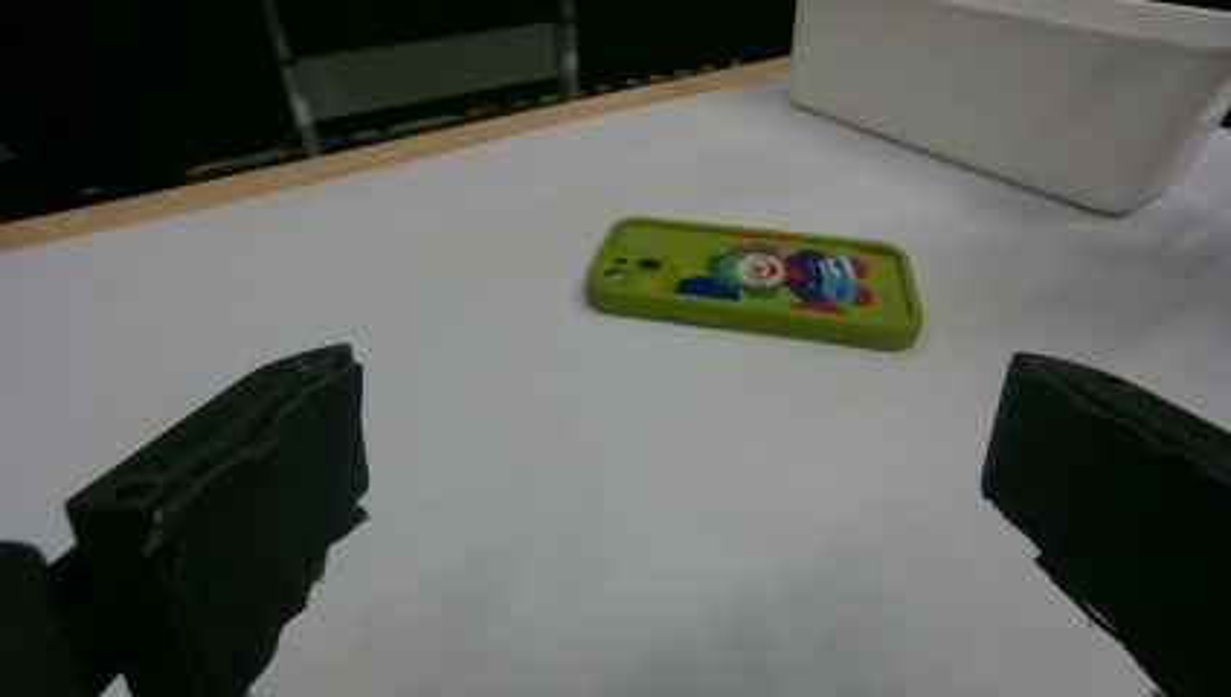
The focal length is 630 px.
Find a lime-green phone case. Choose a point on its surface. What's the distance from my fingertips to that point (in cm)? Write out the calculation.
Where the fingertips would meet: pixel (669, 391), depth ≈ 11.4 cm
Lime-green phone case: pixel (788, 283), depth ≈ 29.5 cm
Forward = object depth - fingertip depth = 29.5 - 11.4 = 18.1 cm
Right of the fingertips ≈ 7.1 cm
Down from the fingertips ≈ -3.9 cm
Straight-line distance = √(forward² + right² + down²) = √(18.1² + 7.1² + (-3.9)²) = 19.8 cm
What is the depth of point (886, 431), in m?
0.236
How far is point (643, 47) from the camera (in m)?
2.443
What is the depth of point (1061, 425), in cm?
7.7
